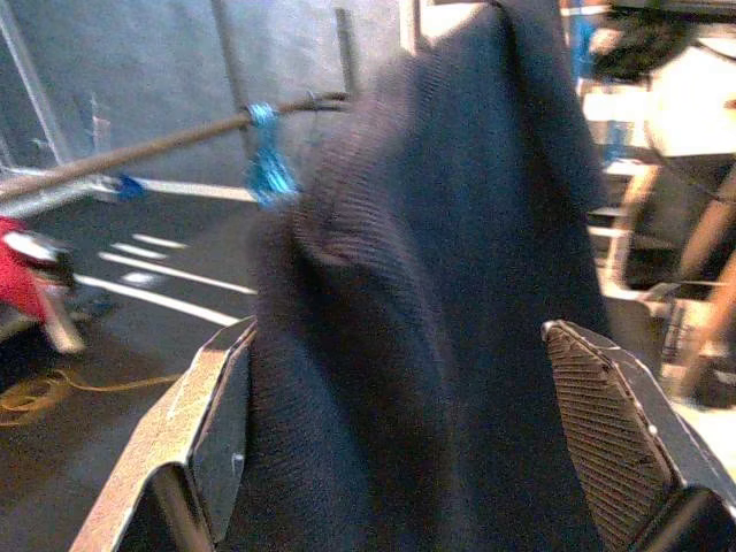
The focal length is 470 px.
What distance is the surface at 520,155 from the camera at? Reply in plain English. Its depth is about 140 mm.
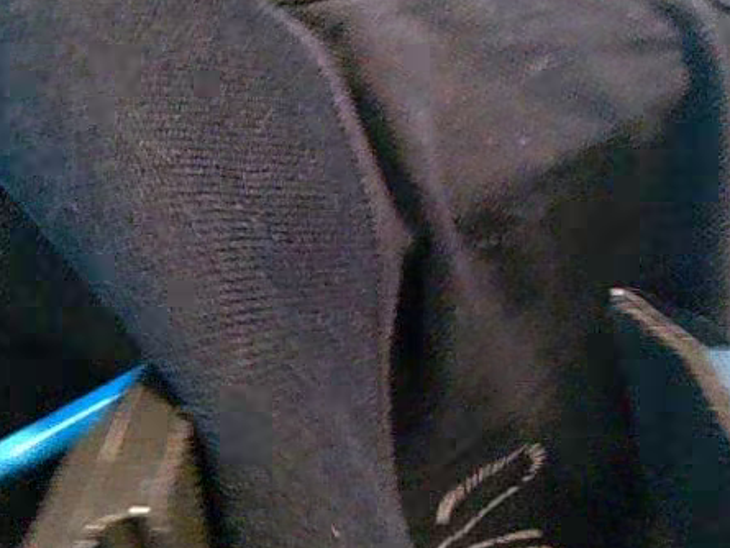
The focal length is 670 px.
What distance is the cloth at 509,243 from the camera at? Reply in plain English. Its depth is about 125 mm.
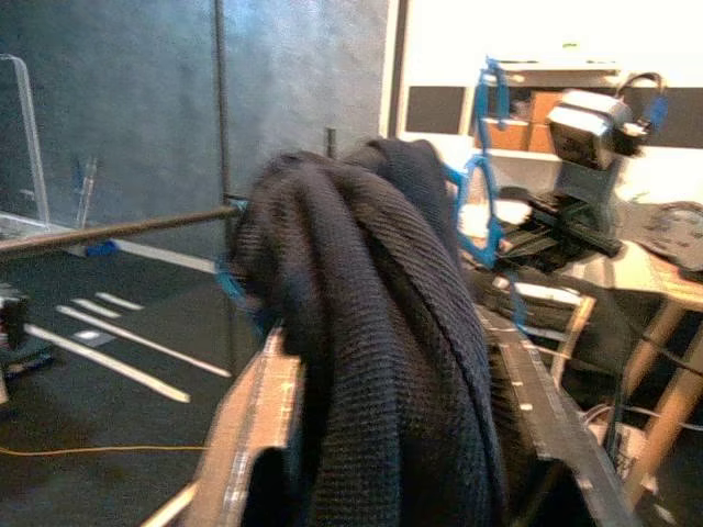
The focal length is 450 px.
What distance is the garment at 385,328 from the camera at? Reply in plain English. Its depth is about 69 mm.
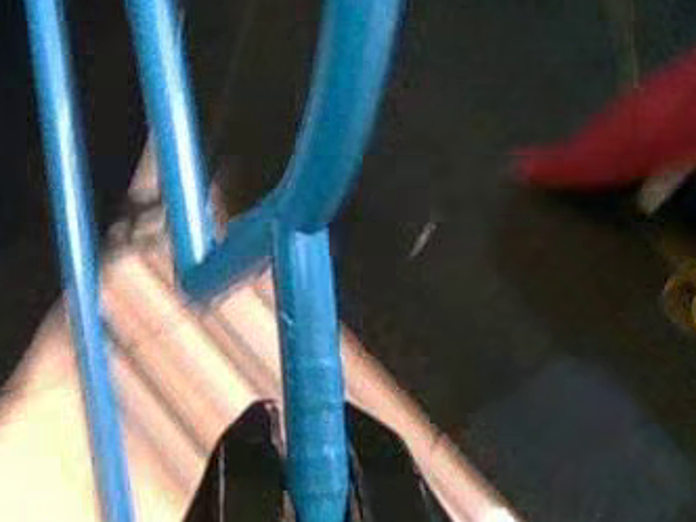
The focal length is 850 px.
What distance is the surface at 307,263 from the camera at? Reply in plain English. Its depth is about 79 mm.
